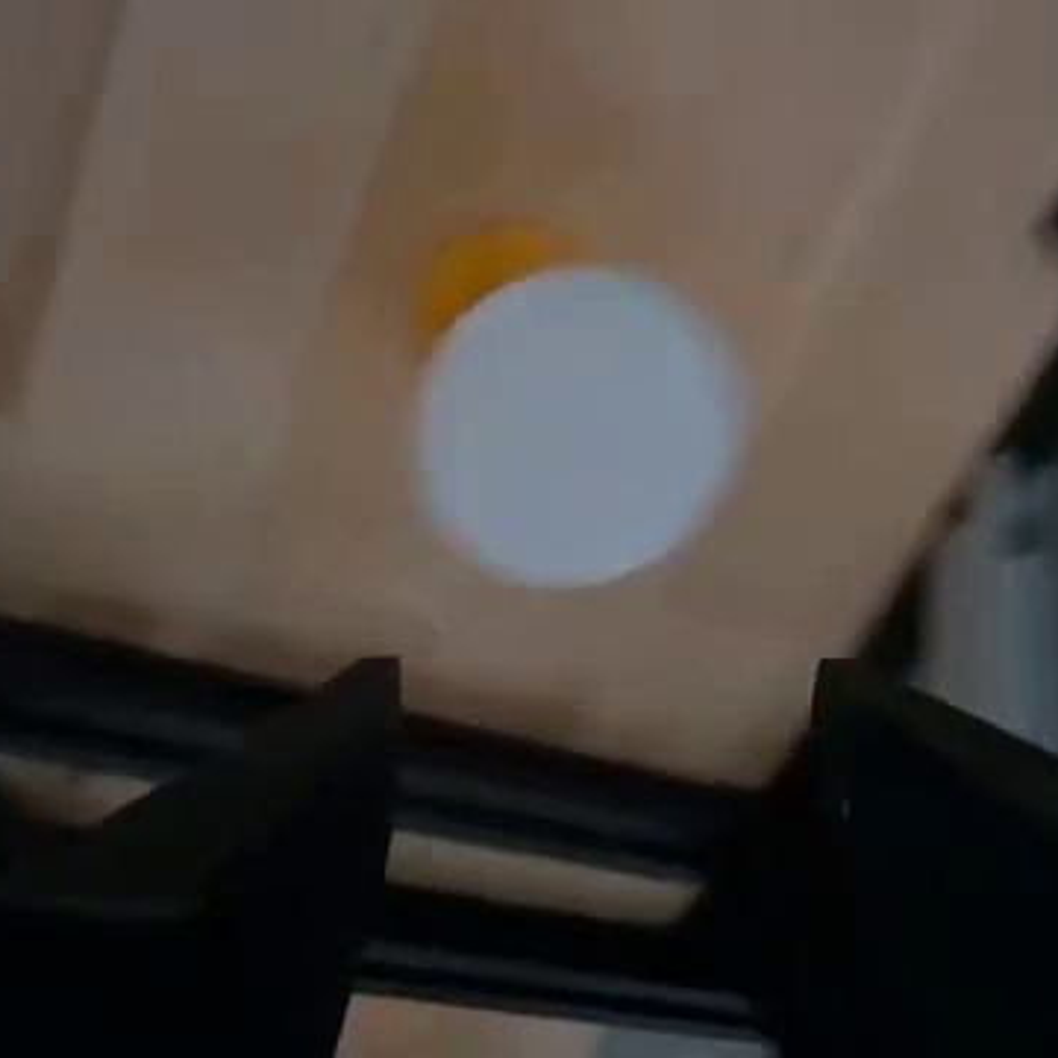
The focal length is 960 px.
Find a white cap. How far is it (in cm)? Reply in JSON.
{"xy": [577, 427], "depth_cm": 12.9}
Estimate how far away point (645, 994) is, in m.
0.259
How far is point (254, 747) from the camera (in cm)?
7.8
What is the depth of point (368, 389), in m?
0.189
